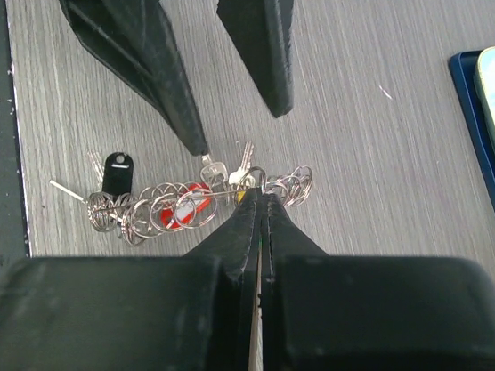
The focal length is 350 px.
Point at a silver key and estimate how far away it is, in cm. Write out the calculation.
Pixel: (214, 174)
Edge pixels: (200, 171), (227, 171)
Apparent size = 227 − 200 = 27 px
Real size ≈ 2.4 cm
Depth = focal length × real size ÷ apparent size = 350 × 2.4 ÷ 27 = 31.1 cm
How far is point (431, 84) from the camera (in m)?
0.453
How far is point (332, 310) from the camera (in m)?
0.031
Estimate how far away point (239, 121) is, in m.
0.334
